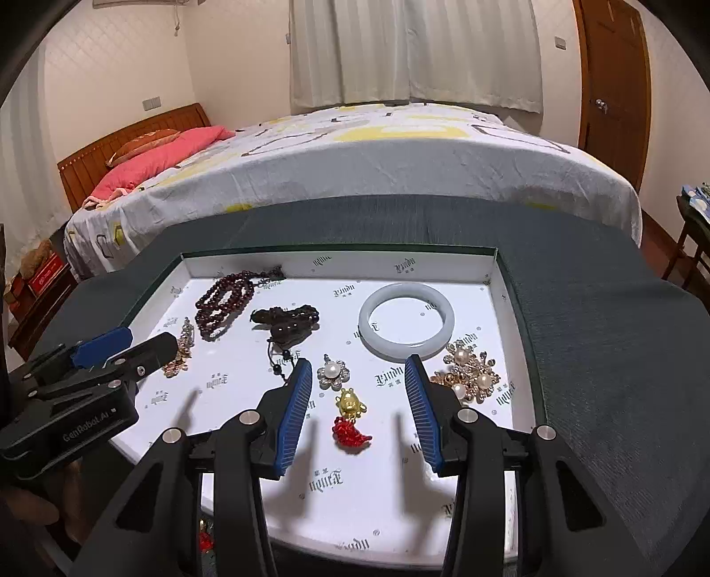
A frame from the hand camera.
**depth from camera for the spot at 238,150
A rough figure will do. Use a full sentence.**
The image puts the spot at 238,150 at a depth of 69cm.

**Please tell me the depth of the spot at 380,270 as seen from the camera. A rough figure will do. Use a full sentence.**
The z-distance from the camera to the spot at 380,270 is 23cm.

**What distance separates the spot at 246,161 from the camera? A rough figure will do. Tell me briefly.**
The spot at 246,161 appears at a camera distance of 47cm.

